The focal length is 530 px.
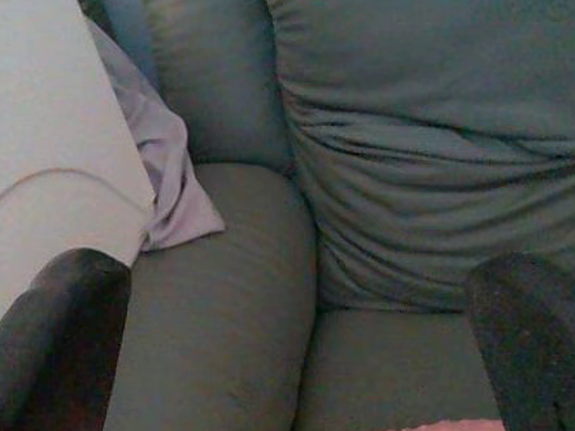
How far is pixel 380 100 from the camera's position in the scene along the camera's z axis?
54.8 centimetres

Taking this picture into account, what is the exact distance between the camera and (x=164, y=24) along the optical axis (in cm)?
66.1

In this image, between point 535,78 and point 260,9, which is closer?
point 535,78

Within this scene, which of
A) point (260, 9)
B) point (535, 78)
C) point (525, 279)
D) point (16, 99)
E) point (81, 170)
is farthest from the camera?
point (260, 9)

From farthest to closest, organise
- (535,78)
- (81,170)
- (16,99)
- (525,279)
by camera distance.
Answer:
1. (535,78)
2. (81,170)
3. (16,99)
4. (525,279)

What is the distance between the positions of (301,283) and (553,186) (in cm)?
26.9

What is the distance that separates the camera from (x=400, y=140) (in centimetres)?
54.8

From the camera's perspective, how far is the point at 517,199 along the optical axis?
537 mm

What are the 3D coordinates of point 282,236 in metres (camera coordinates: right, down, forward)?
(-0.006, 0.024, 0.576)

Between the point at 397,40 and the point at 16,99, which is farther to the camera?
the point at 397,40

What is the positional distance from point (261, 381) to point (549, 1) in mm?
418

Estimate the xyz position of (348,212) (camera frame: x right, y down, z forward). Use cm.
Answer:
(6.8, -0.3, 59.6)

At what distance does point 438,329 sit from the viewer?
1.851ft

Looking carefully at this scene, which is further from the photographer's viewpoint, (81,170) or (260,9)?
(260,9)

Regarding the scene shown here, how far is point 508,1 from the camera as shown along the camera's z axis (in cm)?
49.1

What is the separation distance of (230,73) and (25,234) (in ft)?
1.196

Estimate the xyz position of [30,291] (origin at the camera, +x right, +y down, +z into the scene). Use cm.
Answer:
(-3.9, 1.2, 7.8)

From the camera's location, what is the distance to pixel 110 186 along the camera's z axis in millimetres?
461

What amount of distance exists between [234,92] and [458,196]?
0.954ft

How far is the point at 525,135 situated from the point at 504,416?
48.6 centimetres

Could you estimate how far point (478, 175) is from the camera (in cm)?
53.6

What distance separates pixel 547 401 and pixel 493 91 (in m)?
0.491

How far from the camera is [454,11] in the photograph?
50.1 cm
